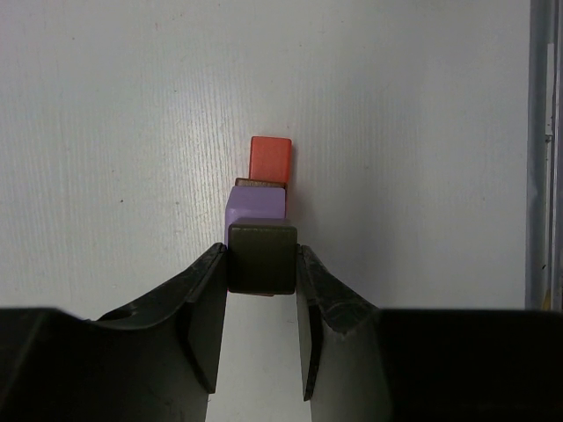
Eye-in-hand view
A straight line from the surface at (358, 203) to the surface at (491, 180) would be 4.4 in long.
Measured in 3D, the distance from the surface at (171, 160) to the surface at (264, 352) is 7.2 in.
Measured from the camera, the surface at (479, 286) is 11.5 in away.
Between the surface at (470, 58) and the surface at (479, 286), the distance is 7.4 in.
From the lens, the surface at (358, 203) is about 11.3 in away.
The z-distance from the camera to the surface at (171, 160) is 11.2 in.
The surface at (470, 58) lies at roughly 10.9 in from the camera.
